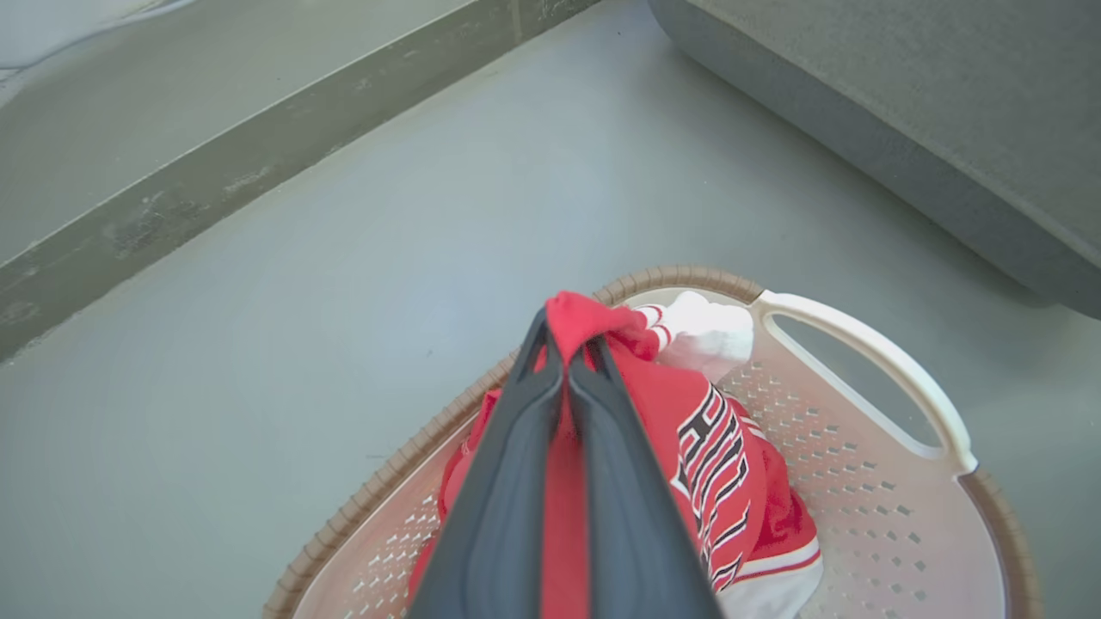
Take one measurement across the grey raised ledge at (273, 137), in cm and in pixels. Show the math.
True size ≈ 6.7 cm
Opposite edges: (259, 113), (296, 175)
Size in the image = √((296 - 259)² + (175 - 113)²) = 72 px
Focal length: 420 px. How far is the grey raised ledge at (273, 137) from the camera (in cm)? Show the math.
Distance = focal length × true size / size in the image = 420 × 6.7 / 72 = 39.1 cm
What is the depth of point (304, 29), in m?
0.42
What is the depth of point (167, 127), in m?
0.36
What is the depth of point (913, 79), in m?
0.27
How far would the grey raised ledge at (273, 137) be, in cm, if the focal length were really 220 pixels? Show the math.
Distance = focal length × true size / size in the image = 220 × 6.7 / 72 = 20.5 cm
